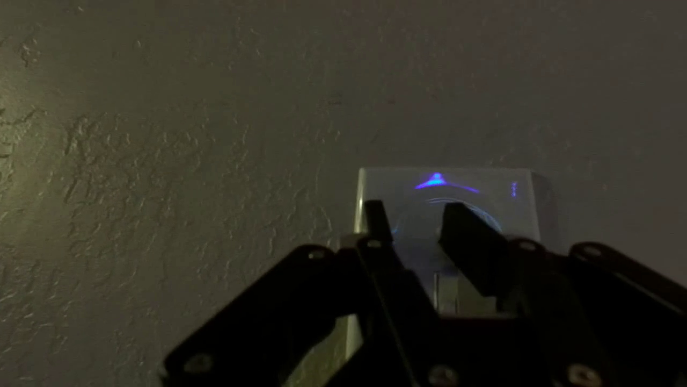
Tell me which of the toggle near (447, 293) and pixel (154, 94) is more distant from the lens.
pixel (154, 94)
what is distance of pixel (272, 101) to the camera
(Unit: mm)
222 millimetres
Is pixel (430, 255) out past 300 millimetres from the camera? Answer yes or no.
no
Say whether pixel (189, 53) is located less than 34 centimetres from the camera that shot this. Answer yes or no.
yes
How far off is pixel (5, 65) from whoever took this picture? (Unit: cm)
26.7 centimetres
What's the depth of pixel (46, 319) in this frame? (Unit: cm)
18.7 centimetres
